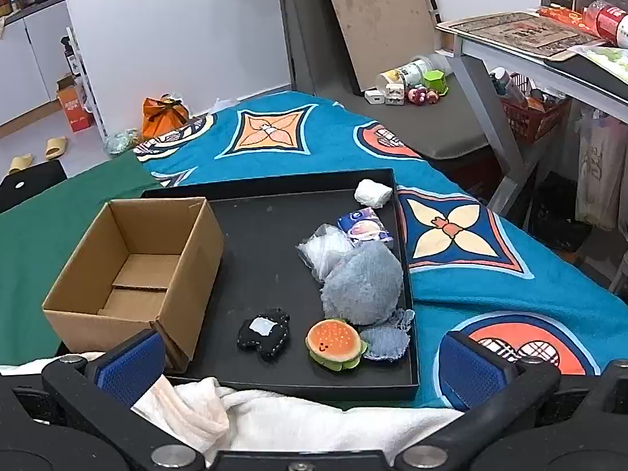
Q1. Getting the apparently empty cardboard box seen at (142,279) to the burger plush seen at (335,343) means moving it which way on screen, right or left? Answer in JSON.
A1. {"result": "right"}

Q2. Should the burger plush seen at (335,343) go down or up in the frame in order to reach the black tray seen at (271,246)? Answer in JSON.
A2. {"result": "up"}

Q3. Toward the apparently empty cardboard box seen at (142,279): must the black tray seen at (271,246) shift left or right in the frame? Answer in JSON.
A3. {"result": "left"}

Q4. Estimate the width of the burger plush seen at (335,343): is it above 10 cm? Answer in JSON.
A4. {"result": false}

